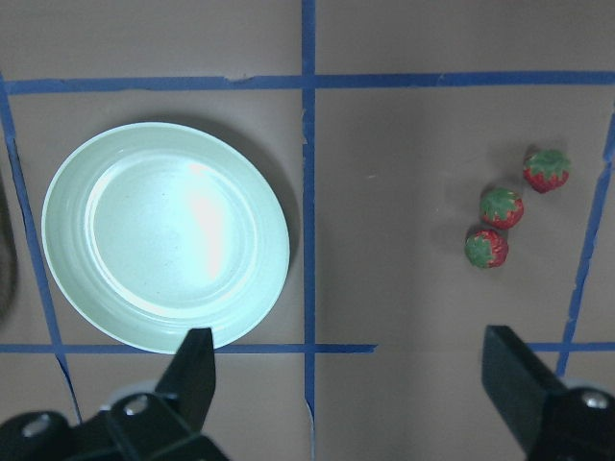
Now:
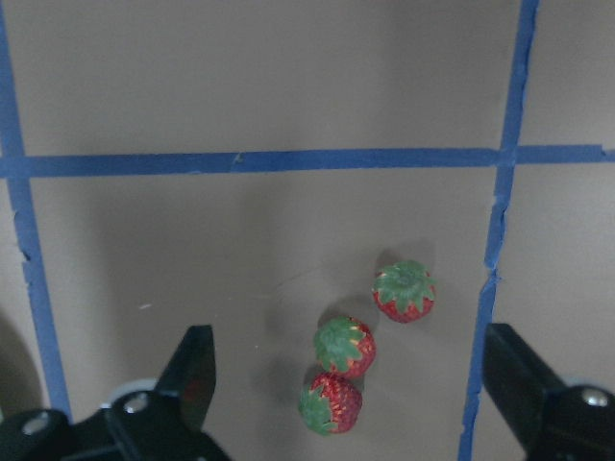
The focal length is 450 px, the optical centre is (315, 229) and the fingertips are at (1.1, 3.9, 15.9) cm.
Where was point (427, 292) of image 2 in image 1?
[565, 167]
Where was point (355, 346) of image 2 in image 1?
[512, 203]
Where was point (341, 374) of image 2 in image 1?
[500, 223]
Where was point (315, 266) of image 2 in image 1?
[483, 154]
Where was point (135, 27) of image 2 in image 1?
out of view
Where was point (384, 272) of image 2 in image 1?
[534, 155]
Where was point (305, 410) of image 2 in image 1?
[472, 249]
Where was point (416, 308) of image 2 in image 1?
[557, 177]
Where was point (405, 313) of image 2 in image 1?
[549, 181]
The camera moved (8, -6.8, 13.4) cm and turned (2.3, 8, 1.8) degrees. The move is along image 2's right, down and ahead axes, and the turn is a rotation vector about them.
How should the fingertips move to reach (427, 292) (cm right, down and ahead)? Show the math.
Same point in image 1: (565, 167)
Lens distortion: small
Without the rotation = (565, 167) rotated by (-2.3, -8, -1.8) degrees = (486, 182)
Disparity in y = 182 - 292 = -110 px
Pixels from centre = 182 - 229 = -47 px
Depth = (focal length × move down - pixels from centre × move ahead) / disparity = (450 × (-6.8) - (-47) × 13.4) / (-110) = (-3060 - (-629.8)) / (-110) = -2430.2 / (-110) = 22.1 cm
Right of the camera = (x - centre x) × depth / focal length = (427 - 315) × 22.1 / 450 = 5.5 cm
Down from the camera = (y - centre y) × depth / focal length = (292 - 229) × 22.1 / 450 = 3.1 cm
From the fingertips = (right, down, depth) - fingertips = (5.5, 3.1, 22.1) - (1.1, 3.9, 15.9) = (4.4, -0.8, 6.2) cm
Is that point where the fingertips would close? no
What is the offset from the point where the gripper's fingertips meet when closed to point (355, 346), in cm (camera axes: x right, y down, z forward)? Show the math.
Same point in image 1: (512, 203)
Lens distortion: small
Without the rotation = (512, 203) rotated by (-2.3, -8, -1.8) degrees = (440, 217)
Disparity in y = 217 - 346 = -129 px
Pixels from centre = 217 - 229 = -12 px
Depth = (focal length × move down - pixels from centre × move ahead) / disparity = (450 × (-6.8) - (-12) × 13.4) / (-129) = (-3060 - (-160.8)) / (-129) = -2899.2 / (-129) = 22.5 cm
Right of the camera = (x - centre x) × depth / focal length = (355 - 315) × 22.5 / 450 = 2.0 cm
Down from the camera = (y - centre y) × depth / focal length = (346 - 229) × 22.5 / 450 = 5.8 cm
From the fingertips = (right, down, depth) - fingertips = (2.0, 5.8, 22.5) - (1.1, 3.9, 15.9) = (0.9, 1.9, 6.6) cm
Is that point where the fingertips would close? no
